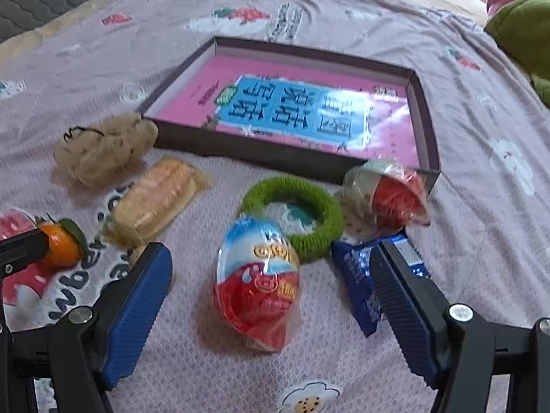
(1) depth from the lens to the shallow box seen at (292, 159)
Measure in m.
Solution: 0.294 meters
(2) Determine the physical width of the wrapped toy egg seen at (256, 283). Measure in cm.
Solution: 4.3 centimeters
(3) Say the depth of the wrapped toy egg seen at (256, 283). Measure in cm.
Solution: 15.5 centimeters
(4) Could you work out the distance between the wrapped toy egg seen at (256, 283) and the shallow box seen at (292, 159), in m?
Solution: 0.154 meters
